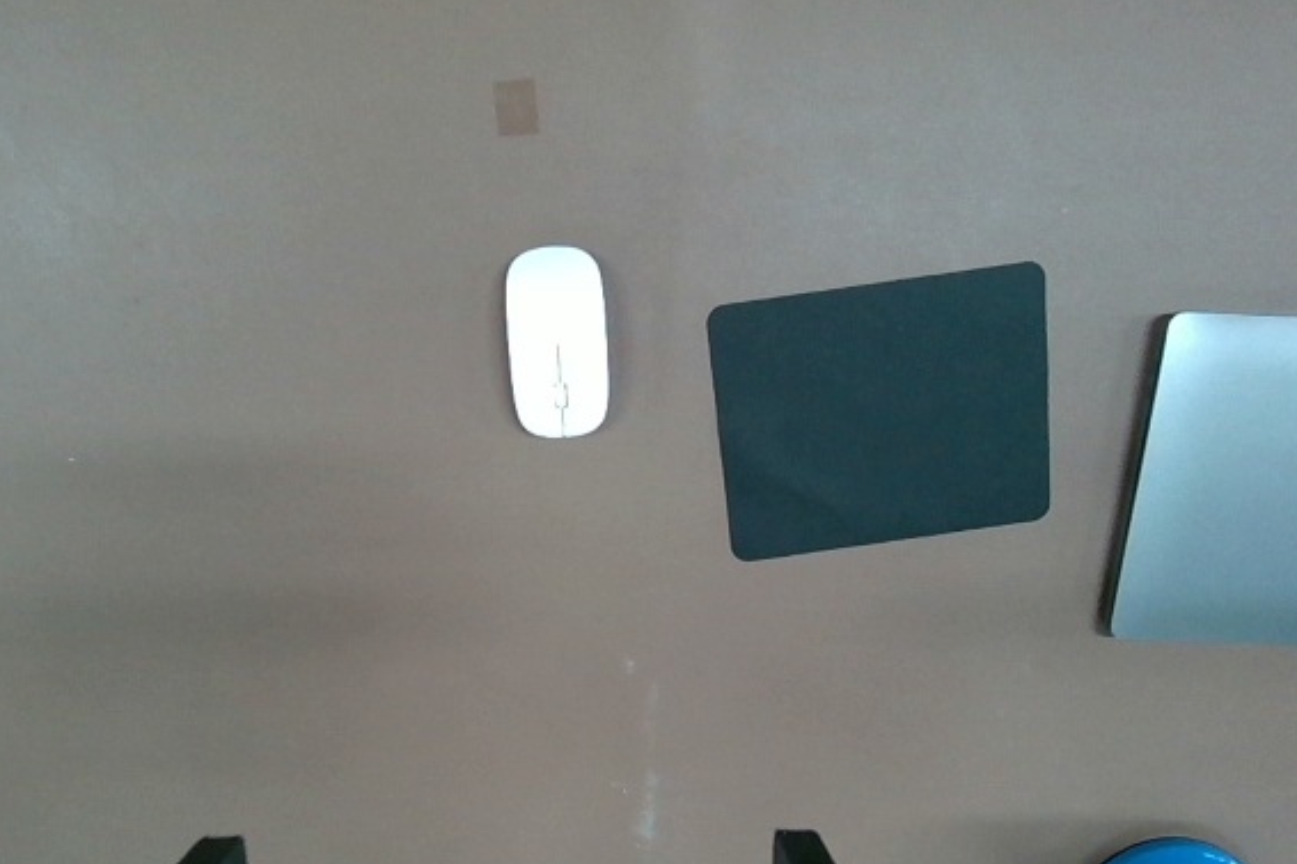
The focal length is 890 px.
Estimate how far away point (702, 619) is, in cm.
58.1
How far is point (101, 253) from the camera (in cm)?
52.2
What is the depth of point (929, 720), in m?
0.600
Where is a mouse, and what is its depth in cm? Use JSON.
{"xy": [555, 285], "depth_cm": 52.0}
